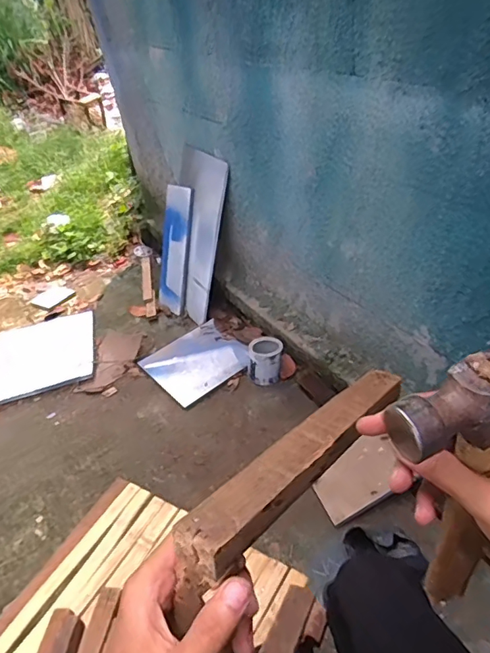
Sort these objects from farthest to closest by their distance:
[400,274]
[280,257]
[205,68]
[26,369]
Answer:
1. [26,369]
2. [280,257]
3. [205,68]
4. [400,274]

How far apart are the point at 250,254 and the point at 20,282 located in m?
1.271

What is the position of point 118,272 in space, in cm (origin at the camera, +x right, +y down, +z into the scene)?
(-63.6, -27.1, 242.6)

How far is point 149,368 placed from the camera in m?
1.748

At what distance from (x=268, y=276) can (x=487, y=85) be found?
1065mm

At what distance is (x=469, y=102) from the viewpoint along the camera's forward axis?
824 millimetres

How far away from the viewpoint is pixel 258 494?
0.958 feet

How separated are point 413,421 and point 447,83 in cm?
81.2

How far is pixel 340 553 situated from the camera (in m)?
1.163

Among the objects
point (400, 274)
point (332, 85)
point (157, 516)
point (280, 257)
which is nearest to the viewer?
point (157, 516)

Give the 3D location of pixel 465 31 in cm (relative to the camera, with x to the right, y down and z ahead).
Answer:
(34.9, -46.5, 75.9)

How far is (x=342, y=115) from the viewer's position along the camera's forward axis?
42.59 inches

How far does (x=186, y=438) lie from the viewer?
1.522 metres

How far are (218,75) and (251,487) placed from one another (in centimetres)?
140.3

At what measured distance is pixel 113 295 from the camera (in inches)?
86.40

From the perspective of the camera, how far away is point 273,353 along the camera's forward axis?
5.270ft

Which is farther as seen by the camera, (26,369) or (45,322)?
(45,322)

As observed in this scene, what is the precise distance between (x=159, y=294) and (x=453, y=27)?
153.6 centimetres

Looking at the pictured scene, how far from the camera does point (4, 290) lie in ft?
7.722

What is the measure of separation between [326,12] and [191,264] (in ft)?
3.547

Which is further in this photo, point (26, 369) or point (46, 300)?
point (46, 300)

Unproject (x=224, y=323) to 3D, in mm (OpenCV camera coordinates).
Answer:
(-79, -12, 1897)
